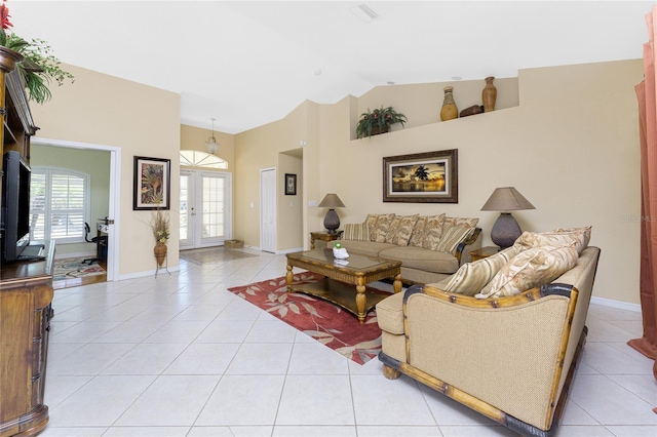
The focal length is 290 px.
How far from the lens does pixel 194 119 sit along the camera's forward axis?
646 cm

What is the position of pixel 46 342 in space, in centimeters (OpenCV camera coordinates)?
(-213, 94, 218)

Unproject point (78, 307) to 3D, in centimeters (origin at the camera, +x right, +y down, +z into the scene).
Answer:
(-278, 99, 320)

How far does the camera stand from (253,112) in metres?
6.14

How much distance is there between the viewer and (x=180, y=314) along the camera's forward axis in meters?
3.02

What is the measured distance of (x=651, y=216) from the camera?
1982 millimetres

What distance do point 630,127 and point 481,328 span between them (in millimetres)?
3266

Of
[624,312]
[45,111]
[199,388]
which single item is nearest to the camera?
[199,388]

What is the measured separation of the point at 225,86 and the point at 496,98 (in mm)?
4298

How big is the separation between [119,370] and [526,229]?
4446mm

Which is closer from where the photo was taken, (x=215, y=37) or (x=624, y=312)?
(x=624, y=312)

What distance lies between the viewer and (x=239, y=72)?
15.1 feet

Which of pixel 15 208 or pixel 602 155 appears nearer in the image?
pixel 15 208

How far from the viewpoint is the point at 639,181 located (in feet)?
9.76

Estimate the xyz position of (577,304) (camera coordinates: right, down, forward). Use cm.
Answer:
(118, 41, 136)

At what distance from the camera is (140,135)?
4.45 metres

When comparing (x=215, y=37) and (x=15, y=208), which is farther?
(x=215, y=37)

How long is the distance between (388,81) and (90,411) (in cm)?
538

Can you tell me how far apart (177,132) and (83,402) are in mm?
4216

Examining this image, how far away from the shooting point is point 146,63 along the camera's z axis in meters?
4.03

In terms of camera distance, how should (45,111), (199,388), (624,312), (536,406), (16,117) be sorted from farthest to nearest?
(45,111), (624,312), (16,117), (199,388), (536,406)

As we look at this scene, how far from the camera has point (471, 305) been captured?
143cm

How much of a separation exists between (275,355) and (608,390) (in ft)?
7.14
